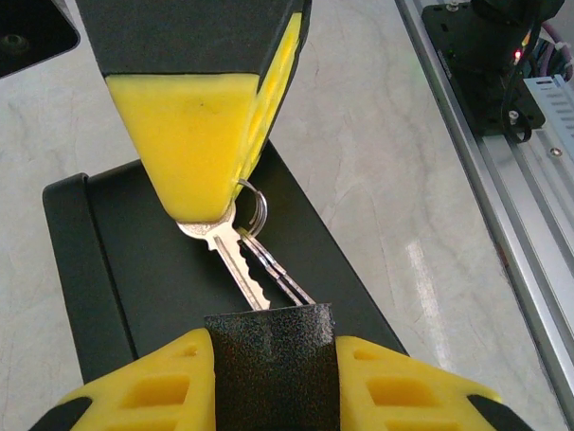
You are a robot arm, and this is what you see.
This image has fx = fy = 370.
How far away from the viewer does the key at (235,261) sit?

9.9 centimeters

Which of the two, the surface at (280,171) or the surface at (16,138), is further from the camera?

the surface at (16,138)

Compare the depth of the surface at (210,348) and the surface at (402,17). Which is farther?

the surface at (402,17)

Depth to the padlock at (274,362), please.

8.4 centimeters

